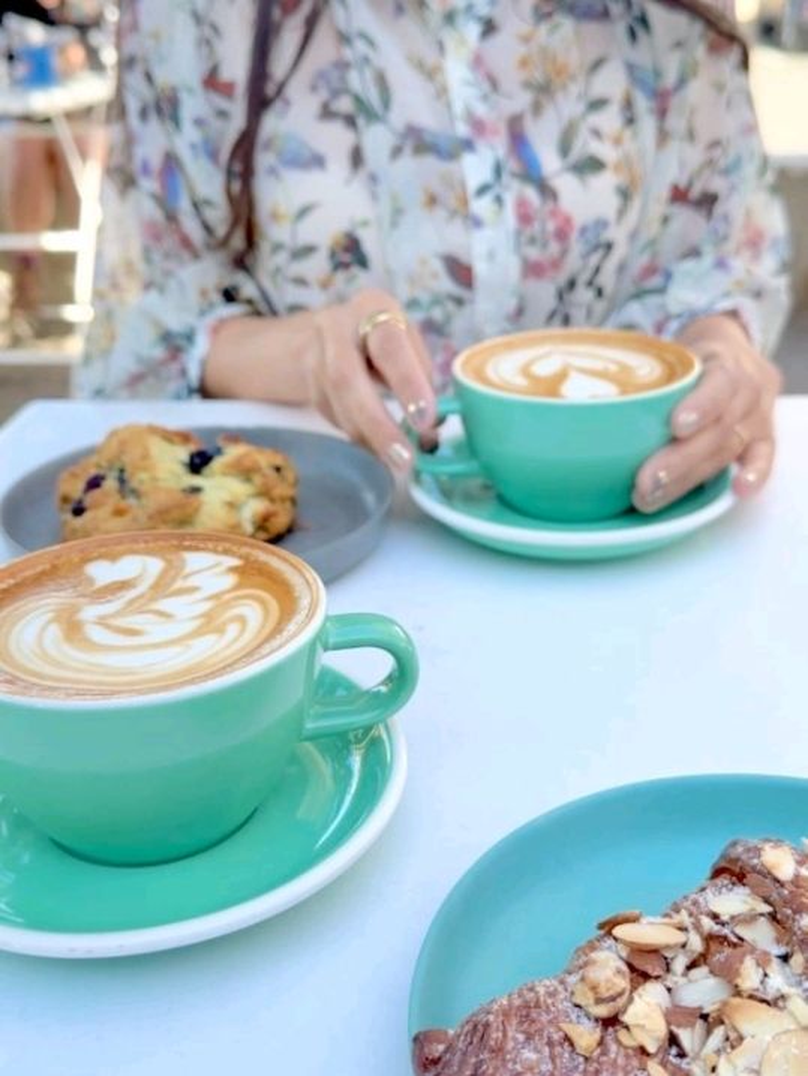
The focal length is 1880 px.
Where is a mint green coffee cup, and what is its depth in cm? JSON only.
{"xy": [562, 418], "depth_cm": 84.7}
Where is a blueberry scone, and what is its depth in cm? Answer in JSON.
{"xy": [177, 486], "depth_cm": 87.2}
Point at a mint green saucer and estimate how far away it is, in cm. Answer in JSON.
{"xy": [562, 537], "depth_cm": 84.8}
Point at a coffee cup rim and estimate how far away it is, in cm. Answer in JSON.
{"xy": [586, 333], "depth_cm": 93.2}
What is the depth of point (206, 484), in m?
0.877
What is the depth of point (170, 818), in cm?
65.6
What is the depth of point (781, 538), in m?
0.885
